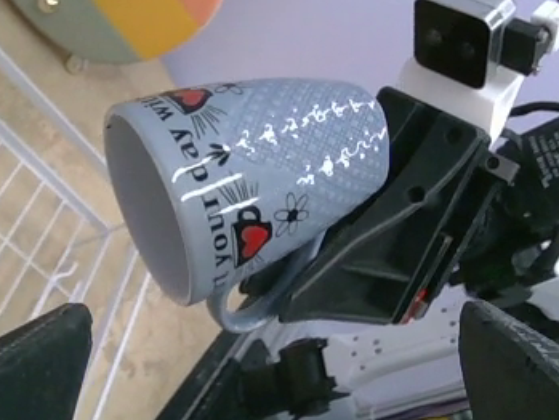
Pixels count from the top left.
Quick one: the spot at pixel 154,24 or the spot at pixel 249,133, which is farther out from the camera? The spot at pixel 154,24.
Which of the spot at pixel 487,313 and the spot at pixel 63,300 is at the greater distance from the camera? The spot at pixel 63,300.
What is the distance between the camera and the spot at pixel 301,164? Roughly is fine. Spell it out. Two hundred three millimetres.
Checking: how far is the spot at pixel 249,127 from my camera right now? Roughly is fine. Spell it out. One hundred ninety-five millimetres.
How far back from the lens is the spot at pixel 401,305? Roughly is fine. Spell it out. Two hundred ninety-three millimetres.
